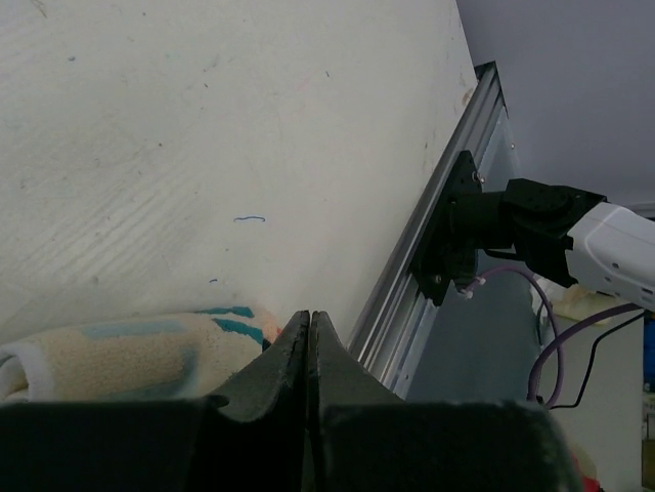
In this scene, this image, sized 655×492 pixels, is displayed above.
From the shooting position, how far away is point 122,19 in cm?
18.5

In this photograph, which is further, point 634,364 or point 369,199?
point 634,364

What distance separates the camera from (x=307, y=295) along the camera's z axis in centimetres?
28.5

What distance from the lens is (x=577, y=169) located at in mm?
662

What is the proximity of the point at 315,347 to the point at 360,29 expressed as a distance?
317mm

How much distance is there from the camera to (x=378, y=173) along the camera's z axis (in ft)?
1.174

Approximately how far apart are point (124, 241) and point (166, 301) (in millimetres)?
37

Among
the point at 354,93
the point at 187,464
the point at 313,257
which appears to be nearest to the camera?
the point at 187,464

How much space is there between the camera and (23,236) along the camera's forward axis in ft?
0.510

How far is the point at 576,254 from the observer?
1.116 feet

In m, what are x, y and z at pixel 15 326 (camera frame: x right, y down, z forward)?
(-0.124, 0.030, 0.154)

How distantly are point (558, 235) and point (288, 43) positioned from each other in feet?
0.892

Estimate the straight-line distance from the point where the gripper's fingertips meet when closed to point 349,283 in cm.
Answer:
17.7

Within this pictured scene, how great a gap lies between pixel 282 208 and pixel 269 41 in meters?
0.108

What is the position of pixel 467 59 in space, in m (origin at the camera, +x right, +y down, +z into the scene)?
(0.178, -0.253, 0.530)

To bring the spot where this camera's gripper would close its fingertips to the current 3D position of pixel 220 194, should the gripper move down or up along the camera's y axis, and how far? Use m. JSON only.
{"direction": "up", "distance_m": 0.056}

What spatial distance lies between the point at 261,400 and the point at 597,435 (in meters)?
2.431

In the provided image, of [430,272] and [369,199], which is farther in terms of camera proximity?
[430,272]

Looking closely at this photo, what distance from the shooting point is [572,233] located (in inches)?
13.41

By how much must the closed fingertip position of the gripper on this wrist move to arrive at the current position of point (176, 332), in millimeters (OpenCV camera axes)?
(-66, 15, 40)

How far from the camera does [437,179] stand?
0.451 m

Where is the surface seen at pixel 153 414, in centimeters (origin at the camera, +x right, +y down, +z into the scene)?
(-1.5, 1.4, 3.3)

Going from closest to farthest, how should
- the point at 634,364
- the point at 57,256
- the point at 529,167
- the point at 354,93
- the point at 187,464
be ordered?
1. the point at 187,464
2. the point at 57,256
3. the point at 354,93
4. the point at 529,167
5. the point at 634,364

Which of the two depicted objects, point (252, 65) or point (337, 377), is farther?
point (252, 65)

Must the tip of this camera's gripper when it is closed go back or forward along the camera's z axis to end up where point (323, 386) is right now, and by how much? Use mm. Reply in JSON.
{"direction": "back", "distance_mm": 69}

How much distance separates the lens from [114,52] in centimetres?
18.2

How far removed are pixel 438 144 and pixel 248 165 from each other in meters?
0.283
